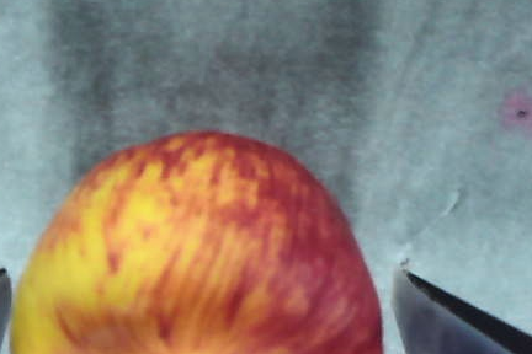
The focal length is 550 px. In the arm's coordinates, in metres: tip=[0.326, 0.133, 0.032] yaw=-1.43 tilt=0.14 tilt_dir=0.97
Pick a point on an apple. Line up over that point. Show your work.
Apple: pixel (195, 293)
Going straight down, the gripper lands at: (208, 284)
Gap right in the picture ≈ 0.002 m
Gap up in the picture ≈ 0.021 m
Picture right, in the arm's axes = (cos(yaw), sin(yaw)) = (cos(-1.43), sin(-1.43)) = (0.140, -0.990)
Picture up, in the arm's axes = (-sin(yaw), cos(yaw)) = (0.990, 0.140)
Move = gap right · picture right + gap up · picture up = 0.002 · (0.140, -0.990) + 0.021 · (0.990, 0.140) = (0.021, 0.001) m
Goal = tip + move = (0.326, 0.133) + (0.021, 0.001) = (0.347, 0.134) m
Distance to move = √(0.021² + 0.001²) = 0.021 m
Lined up before moving (within 0.02 m)? 0.021 ≥ 0.02, so no
